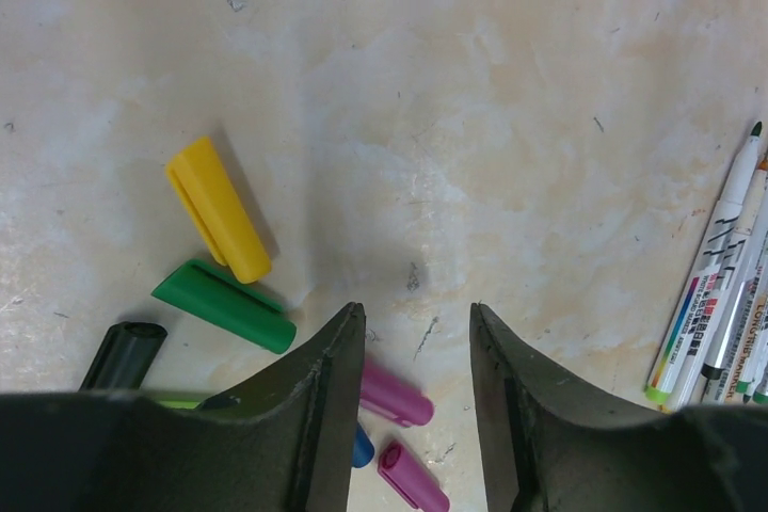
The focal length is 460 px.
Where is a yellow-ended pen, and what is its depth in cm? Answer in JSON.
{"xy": [194, 170], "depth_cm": 12.2}
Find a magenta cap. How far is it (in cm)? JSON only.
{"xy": [388, 397], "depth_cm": 17.0}
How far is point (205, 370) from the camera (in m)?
0.149
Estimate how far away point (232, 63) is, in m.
0.127
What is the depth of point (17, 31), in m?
0.110
